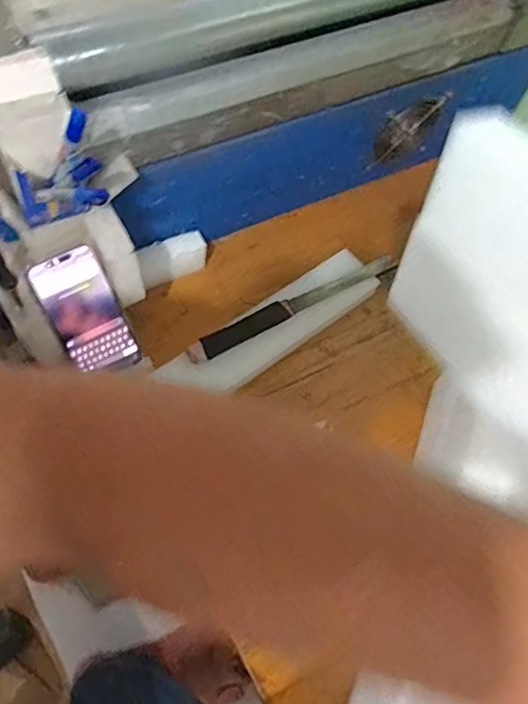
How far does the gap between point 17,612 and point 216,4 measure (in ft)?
2.843

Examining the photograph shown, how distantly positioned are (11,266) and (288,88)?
0.371 metres

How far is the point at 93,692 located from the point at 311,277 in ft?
1.850

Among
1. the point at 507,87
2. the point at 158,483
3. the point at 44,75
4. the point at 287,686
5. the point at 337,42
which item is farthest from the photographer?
the point at 507,87

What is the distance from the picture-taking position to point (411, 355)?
2.603 feet

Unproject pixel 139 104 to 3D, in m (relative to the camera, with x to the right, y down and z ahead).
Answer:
(-0.131, -0.262, 0.589)

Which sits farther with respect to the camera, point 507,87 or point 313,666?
point 507,87

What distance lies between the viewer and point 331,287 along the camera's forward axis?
2.508ft

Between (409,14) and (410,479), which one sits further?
(409,14)

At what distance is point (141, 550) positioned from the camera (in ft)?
0.707

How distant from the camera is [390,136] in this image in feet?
2.734

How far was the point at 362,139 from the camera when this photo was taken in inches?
31.83

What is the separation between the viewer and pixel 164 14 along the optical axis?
0.617 m

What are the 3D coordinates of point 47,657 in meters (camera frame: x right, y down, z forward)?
(-0.315, 0.441, 0.850)

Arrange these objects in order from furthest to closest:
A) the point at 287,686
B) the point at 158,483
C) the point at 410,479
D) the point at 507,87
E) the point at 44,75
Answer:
the point at 507,87 → the point at 287,686 → the point at 44,75 → the point at 158,483 → the point at 410,479

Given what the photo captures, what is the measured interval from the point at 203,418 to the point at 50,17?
564 millimetres

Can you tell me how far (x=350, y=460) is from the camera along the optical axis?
0.214 m

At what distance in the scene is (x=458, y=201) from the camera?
13.78 inches

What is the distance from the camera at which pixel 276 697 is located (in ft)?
1.927

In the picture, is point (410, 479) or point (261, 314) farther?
point (261, 314)

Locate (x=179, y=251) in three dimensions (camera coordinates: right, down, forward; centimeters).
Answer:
(-11.2, -13.3, 75.0)

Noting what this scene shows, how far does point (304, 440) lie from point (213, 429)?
0.116 feet

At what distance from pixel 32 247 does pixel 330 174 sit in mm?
448
